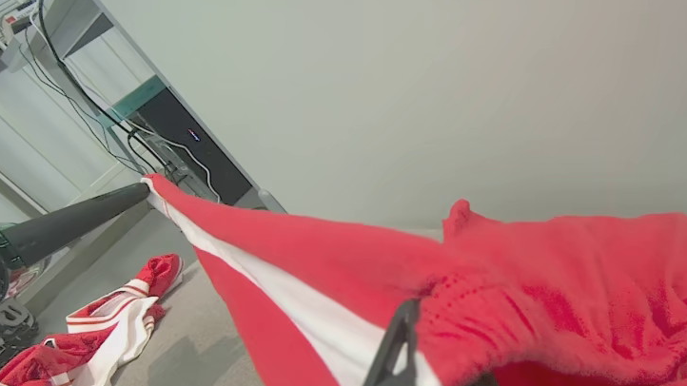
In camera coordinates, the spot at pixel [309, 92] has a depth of 0.753 metres.
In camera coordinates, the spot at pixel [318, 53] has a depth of 0.684 metres.
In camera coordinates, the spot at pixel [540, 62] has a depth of 0.472 metres.
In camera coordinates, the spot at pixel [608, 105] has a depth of 0.447 metres.
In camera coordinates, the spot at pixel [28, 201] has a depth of 2.272 metres.
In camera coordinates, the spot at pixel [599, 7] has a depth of 0.394 metres.
